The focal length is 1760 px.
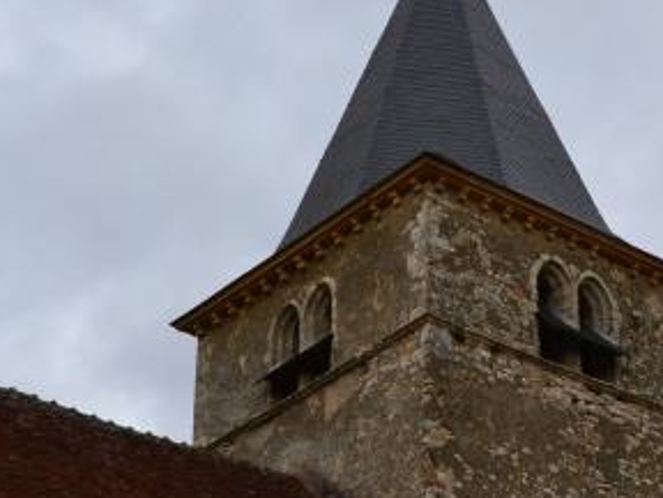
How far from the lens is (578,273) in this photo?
20.6 m

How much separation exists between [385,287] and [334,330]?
3.01ft

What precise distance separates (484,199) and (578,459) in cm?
314

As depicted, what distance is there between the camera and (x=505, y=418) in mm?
18782

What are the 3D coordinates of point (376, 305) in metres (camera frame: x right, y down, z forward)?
(0.50, 0.63, 19.70)

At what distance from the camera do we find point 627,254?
20959mm

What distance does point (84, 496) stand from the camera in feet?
52.0

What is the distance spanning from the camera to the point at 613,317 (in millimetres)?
20564

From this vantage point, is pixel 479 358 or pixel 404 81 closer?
pixel 479 358

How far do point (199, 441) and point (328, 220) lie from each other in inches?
133

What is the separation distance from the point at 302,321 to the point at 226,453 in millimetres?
1940

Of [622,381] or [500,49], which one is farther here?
[500,49]

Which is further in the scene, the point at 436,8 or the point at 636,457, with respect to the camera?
the point at 436,8

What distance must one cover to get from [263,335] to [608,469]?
15.2 feet

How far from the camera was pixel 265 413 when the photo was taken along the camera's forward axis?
20787 mm

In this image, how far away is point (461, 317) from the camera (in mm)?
19090

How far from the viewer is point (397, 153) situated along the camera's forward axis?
21320 mm

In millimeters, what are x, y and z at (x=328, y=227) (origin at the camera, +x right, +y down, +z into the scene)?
(-37, -255, 20576)

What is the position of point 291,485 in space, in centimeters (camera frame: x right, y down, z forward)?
(-43, 257, 1932)

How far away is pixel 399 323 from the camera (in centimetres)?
1913

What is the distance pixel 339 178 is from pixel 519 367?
3.93 metres
